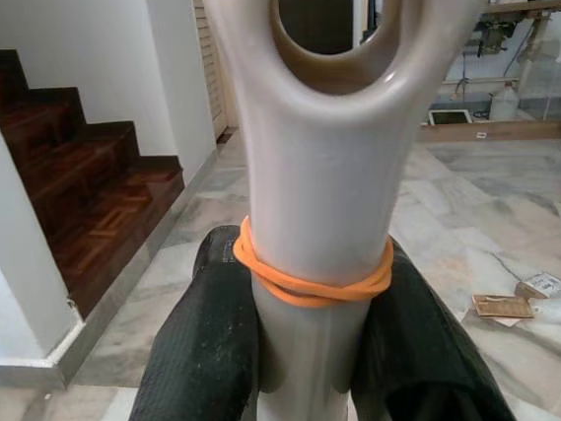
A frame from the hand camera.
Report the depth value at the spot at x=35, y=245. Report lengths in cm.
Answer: The depth is 96.8 cm.
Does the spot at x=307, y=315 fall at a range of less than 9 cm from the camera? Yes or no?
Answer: Yes
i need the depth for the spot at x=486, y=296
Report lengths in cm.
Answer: Looks like 123.1 cm.
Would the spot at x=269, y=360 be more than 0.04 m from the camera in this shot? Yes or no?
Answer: Yes
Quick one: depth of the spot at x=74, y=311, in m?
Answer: Depth: 1.114 m.
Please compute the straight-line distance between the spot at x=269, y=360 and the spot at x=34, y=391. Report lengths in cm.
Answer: About 128.1 cm.
